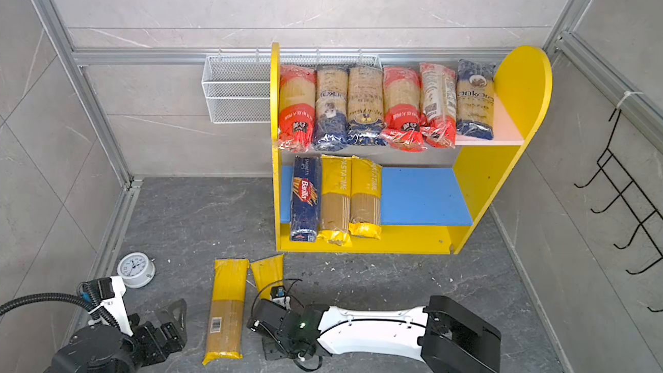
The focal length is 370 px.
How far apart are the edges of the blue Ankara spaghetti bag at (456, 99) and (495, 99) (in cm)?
7.9
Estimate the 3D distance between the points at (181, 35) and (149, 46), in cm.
9.0
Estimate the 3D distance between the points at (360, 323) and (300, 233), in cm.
34.5
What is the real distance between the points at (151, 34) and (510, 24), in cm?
87.3
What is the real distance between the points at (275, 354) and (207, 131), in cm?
68.9
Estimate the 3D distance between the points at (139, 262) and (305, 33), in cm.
72.1
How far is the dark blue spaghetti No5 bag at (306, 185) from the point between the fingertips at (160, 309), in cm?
48.2
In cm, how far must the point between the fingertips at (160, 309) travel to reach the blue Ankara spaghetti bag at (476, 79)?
80.3
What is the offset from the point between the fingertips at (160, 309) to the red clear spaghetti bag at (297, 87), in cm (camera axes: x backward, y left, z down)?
-16.4, -23.7, -43.0
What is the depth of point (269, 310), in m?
0.673
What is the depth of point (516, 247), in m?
1.113
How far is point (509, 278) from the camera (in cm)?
100.6
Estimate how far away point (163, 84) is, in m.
1.007
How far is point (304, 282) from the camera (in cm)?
97.9
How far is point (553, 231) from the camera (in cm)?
97.5
